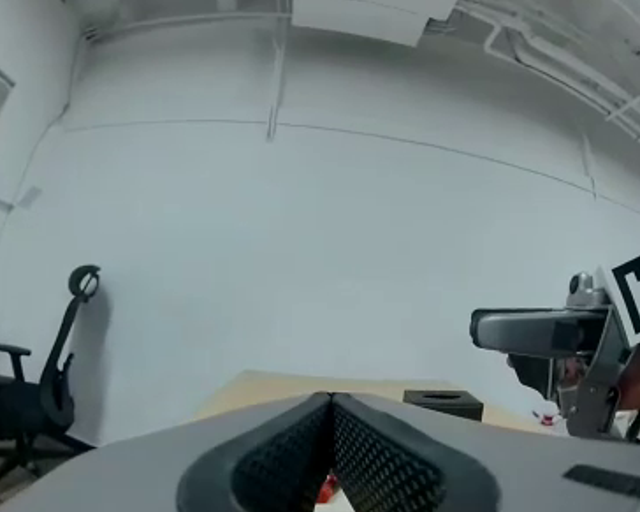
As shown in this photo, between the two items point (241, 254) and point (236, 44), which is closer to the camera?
point (241, 254)

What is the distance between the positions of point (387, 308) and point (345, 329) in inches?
9.62

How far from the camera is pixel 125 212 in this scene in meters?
1.341

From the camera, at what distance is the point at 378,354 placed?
128.0 cm

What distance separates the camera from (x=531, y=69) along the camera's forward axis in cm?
131.1

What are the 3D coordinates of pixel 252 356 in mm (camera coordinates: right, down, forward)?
(-337, 495, 1245)

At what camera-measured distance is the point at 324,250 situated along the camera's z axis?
1362 mm

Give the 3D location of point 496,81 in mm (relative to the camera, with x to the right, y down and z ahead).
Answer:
(1419, -1430, 1693)

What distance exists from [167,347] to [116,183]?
1020mm

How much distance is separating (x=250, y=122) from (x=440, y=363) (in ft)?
5.748

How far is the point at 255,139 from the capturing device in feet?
4.788

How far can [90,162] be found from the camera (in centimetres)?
138.4

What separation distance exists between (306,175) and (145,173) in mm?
964

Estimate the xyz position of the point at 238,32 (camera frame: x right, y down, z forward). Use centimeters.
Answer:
(-62.1, -167.9, 162.2)

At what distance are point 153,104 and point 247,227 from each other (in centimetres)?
113.1

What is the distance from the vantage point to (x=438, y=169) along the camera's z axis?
1.494 meters

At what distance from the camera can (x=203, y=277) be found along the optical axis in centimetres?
130.3

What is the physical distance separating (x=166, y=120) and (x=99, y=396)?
5.563 ft

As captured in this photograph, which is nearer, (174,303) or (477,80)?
(174,303)

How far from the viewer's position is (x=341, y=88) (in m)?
1.565
